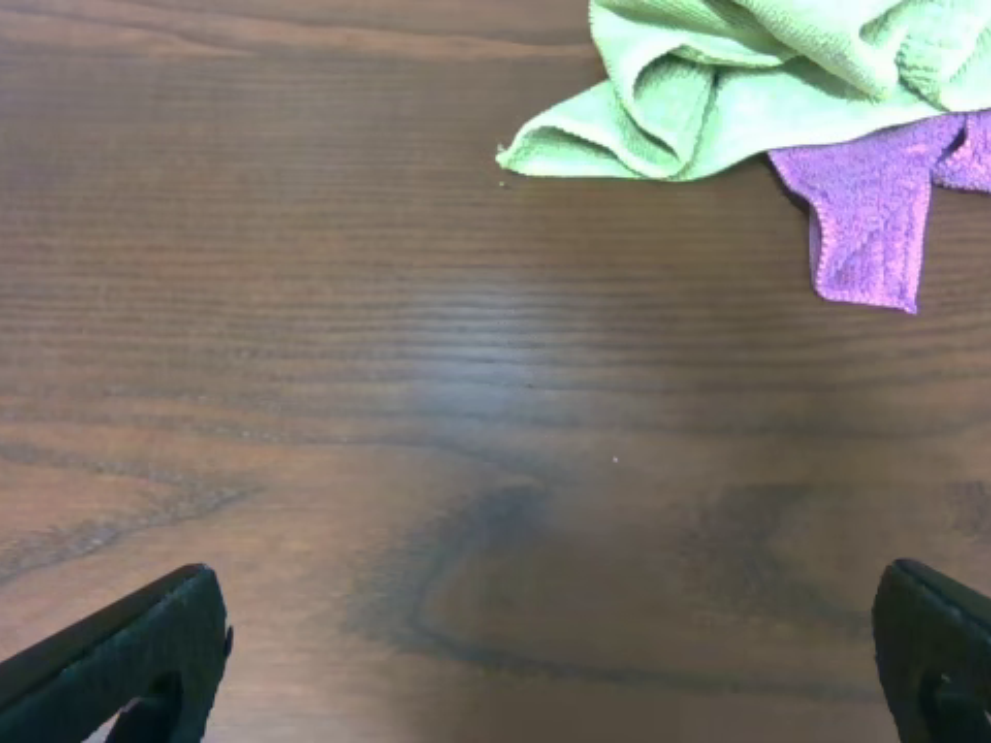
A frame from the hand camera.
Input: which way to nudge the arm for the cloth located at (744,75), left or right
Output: Right
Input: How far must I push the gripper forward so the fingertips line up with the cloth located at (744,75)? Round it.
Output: Roughly 8 inches
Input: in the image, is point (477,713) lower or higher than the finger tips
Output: Lower
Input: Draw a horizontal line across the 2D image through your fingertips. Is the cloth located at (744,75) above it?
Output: Yes
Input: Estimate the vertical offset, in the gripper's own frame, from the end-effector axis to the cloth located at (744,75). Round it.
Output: 3 inches up
